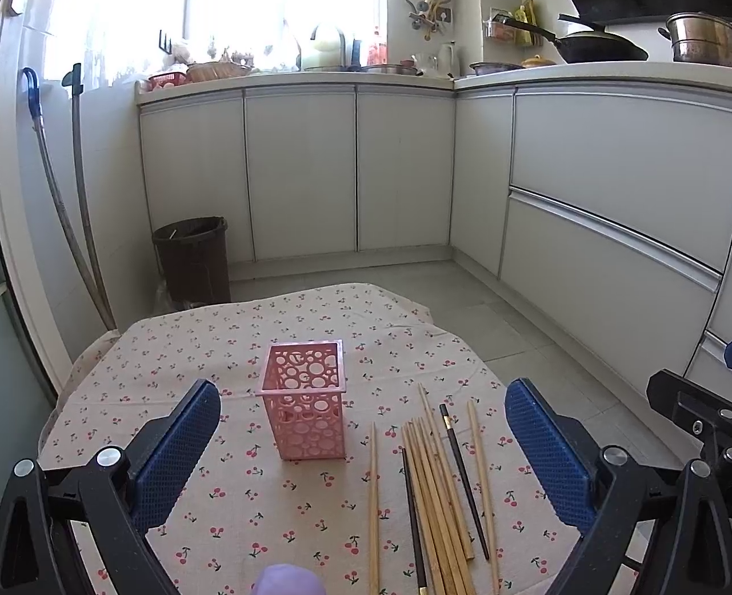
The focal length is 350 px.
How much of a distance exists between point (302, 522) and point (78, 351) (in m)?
0.683

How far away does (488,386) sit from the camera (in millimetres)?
433

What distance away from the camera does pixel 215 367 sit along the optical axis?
1.495ft

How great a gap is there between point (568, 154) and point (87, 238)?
3.776 feet

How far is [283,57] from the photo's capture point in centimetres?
147.4

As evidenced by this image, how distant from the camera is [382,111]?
3.872 ft

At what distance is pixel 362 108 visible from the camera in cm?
116.1

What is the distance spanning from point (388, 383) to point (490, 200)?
92.3cm

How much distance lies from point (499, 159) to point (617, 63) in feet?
1.886

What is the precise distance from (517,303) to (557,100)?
2.216ft

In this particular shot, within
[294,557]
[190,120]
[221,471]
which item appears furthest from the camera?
[190,120]

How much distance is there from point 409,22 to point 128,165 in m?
1.565

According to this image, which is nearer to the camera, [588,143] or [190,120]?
[588,143]

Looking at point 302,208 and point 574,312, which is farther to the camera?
point 302,208

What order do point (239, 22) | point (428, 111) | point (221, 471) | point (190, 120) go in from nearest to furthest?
point (221, 471) → point (190, 120) → point (428, 111) → point (239, 22)

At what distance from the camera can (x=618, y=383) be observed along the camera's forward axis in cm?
70.1

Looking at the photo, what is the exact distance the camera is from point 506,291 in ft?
3.897

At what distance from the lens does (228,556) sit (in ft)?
0.740

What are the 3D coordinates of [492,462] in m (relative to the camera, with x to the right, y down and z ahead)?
(0.132, 0.173, 0.324)

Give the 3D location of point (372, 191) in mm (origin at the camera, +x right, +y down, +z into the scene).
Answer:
(24, -407, 1314)

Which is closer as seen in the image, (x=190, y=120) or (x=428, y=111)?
(x=190, y=120)

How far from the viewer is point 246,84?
101.1cm

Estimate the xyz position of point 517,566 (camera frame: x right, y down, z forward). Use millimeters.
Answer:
(128, 229, 213)
